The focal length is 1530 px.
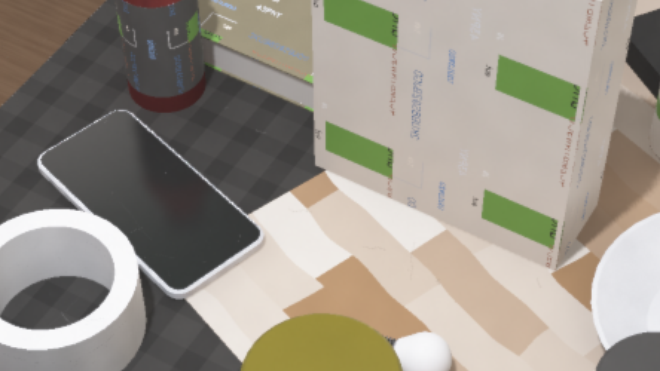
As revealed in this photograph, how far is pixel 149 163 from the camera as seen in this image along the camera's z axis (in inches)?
38.79

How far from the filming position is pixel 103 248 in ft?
2.943

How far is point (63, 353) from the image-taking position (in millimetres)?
848

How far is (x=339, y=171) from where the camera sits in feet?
3.228

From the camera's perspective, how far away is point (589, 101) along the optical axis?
83.4cm

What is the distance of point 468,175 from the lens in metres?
0.917

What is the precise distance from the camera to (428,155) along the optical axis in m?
0.924
